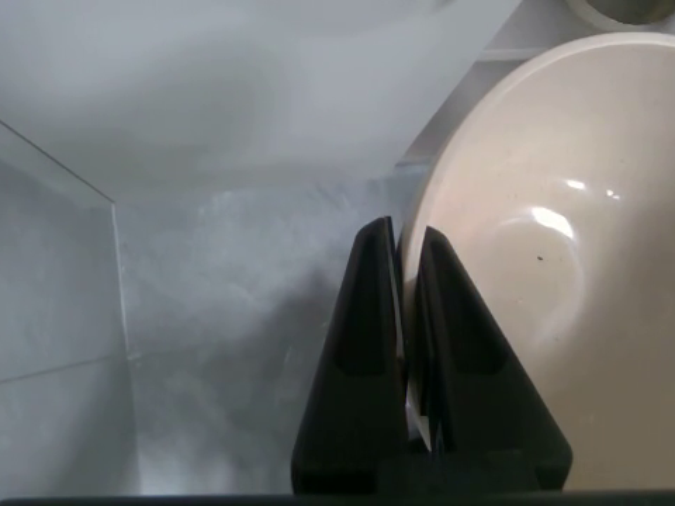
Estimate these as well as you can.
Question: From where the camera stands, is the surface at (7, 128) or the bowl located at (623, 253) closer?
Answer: bowl located at (623, 253)

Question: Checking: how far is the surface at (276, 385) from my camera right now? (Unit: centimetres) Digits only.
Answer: 74.3

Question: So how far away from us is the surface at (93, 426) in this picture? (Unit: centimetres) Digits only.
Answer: 57.8

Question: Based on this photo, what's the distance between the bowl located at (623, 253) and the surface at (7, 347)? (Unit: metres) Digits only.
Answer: 0.492

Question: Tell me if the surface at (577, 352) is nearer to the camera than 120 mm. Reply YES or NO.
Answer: NO

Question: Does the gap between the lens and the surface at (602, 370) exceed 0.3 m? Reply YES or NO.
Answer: NO

